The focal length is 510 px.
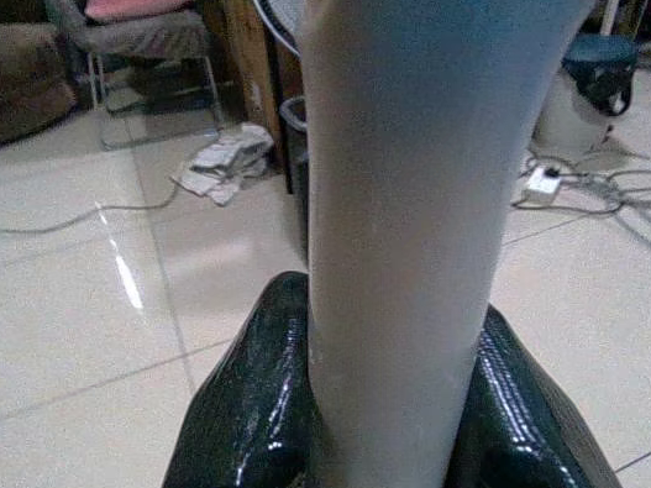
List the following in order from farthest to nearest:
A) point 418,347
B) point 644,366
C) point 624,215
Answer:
point 624,215, point 644,366, point 418,347

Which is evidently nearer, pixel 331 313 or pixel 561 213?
pixel 331 313

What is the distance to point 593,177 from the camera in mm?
1315

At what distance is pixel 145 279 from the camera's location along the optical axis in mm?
1109

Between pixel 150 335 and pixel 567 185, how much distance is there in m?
1.062

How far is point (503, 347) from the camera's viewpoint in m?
0.066

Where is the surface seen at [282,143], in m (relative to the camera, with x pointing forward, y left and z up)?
(1.344, 0.114, 0.265)

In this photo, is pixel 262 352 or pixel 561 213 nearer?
pixel 262 352

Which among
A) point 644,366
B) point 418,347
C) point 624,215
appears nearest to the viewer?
point 418,347

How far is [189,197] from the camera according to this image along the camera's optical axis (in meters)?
1.378

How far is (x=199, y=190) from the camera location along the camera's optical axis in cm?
138.1

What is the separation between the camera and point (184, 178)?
143.4 centimetres

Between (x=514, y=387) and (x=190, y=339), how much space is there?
95.3 cm

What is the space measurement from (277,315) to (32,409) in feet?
3.188

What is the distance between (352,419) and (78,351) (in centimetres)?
102.8

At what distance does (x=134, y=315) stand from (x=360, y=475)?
1040 mm

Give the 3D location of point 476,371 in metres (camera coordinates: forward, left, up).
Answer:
(0.063, -0.019, -0.016)

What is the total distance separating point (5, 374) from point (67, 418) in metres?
0.180

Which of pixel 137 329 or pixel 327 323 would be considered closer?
pixel 327 323

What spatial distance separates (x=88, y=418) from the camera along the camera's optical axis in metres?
0.839

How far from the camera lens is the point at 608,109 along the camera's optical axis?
1.337 metres

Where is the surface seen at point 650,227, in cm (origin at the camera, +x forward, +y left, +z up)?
(113.8, -74.0, 3.6)

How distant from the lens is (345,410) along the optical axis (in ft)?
0.198
